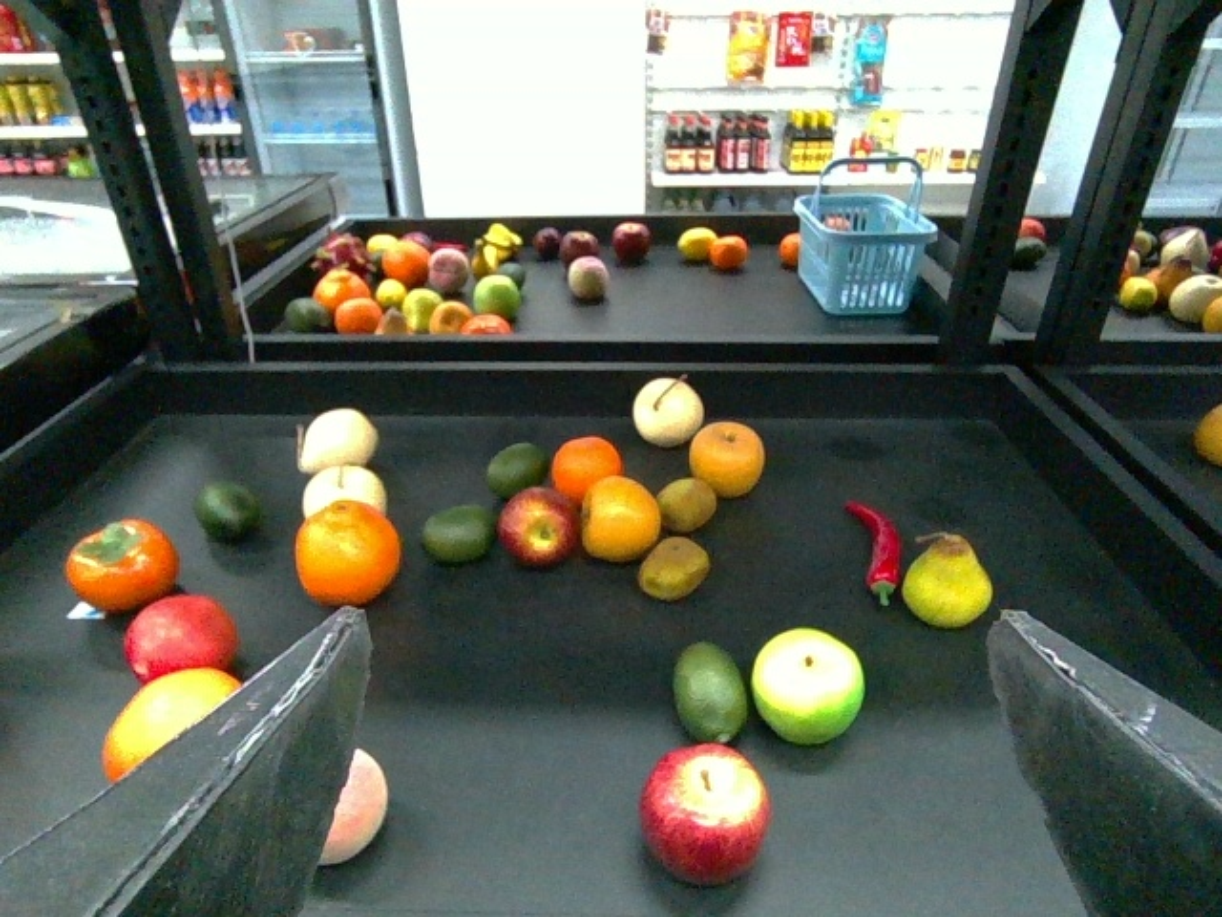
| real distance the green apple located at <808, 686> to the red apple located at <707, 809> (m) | 0.137 |
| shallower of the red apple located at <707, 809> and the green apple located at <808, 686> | red apple |
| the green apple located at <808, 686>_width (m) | 0.086 |
